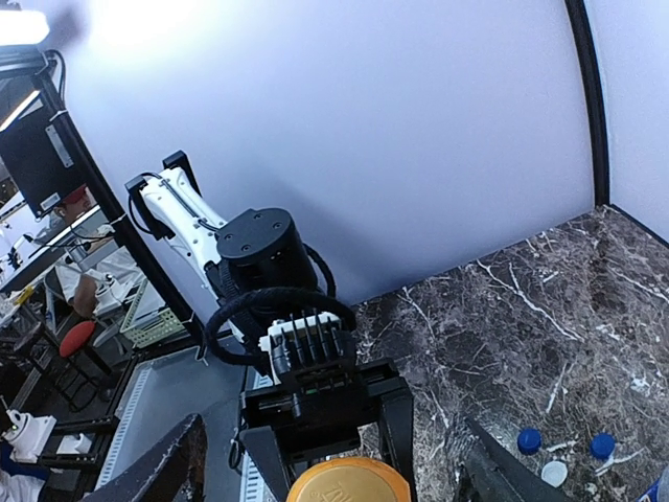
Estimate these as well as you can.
Input: If the two objects were slid sideways until they lined up along the camera's line of sight, which would block the other from view, the orange cap at 351,478 or the blue cap at 530,436?
Output: the orange cap
Input: If the gripper is at the image centre, which way, left or right, must it move in the image to reach the white round plastic cap at 554,473?
Output: right
Input: If they were matching objects, which would take up more pixels in this wrist-camera shot, the white round plastic cap at 554,473 or the orange cap at 351,478?
Output: the orange cap
Input: Starting from the centre of the picture, which direction leads away from the white round plastic cap at 554,473, left or right?
Output: left
Input: An arrow in the image starts at the orange cap at 351,478 and ends at the blue cap at 530,436. Ignoring vertical movement, which way does it point, left or right?
Output: right
Input: If the orange cap at 351,478 were slid straight toward the blue cap at 530,436, would it move right or left across the image?
Output: right
